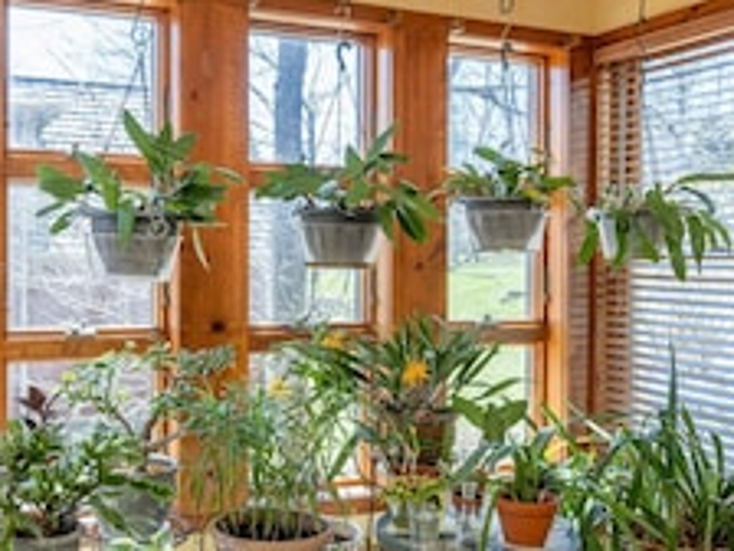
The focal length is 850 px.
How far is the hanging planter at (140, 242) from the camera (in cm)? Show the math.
Opposite edges: (88, 238), (182, 238)
Physical span ≈ 21.0 cm
Span in pixels = 182 - 88 = 94 px
Distance = focal length · physical span / span in pixels = 850 · 21.0 / 94 = 189.9 cm
